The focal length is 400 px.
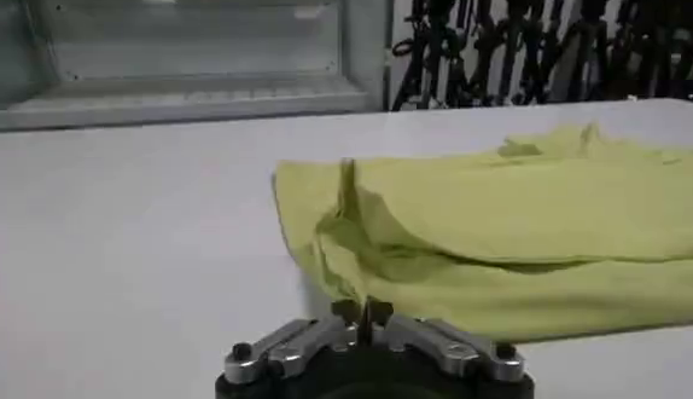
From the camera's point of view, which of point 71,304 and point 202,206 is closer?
point 71,304

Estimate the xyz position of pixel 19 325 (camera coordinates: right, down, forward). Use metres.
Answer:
(-0.185, 0.071, 0.217)

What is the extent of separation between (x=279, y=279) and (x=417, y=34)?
3.930 feet

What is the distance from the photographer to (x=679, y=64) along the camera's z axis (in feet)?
4.24

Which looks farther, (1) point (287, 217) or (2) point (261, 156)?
(2) point (261, 156)

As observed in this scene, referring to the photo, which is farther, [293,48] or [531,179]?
[293,48]

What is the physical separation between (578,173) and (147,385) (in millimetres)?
427

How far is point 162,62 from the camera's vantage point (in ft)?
4.21

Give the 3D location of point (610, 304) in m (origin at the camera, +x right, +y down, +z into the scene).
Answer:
(0.151, 0.060, 0.229)

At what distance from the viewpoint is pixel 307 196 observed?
1.212 feet

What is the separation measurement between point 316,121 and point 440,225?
355mm

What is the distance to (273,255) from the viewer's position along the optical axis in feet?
0.93

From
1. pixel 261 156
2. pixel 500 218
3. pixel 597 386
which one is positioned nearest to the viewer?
pixel 597 386

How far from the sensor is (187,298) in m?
0.24

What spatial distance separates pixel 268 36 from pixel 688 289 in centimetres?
131.5

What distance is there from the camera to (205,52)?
51.17 inches

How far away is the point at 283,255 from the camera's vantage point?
28.5 centimetres

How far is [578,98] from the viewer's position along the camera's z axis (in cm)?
135.2

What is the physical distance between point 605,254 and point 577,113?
18.41 inches

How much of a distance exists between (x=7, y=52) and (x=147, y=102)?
1.439 feet

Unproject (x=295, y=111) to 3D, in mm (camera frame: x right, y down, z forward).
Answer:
(-134, -227, 1040)

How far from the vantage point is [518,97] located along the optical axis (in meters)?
1.46

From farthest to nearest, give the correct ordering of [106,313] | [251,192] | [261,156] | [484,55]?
[484,55], [261,156], [251,192], [106,313]
